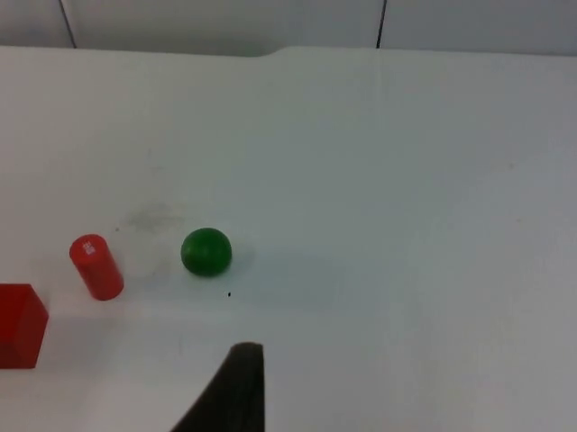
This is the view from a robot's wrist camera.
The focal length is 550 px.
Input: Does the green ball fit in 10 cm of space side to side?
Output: Yes
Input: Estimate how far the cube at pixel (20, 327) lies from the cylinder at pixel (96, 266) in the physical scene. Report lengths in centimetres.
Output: 6.8 cm
